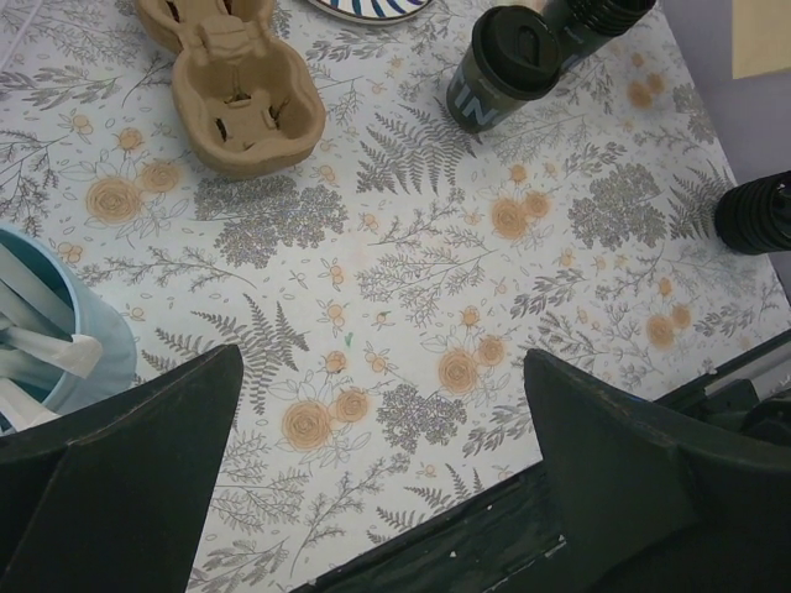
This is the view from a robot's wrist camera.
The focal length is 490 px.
What is the position of the brown cup carrier relative to the gripper's fingertip point, as x, y, z in metres with camera axes x forward, y right, z up?
0.262, -0.119, 0.193
The camera defines the axes x forward, y right, z up. What's the position of the round black lid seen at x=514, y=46 relative to it in metres?
0.414, 0.111, 0.219
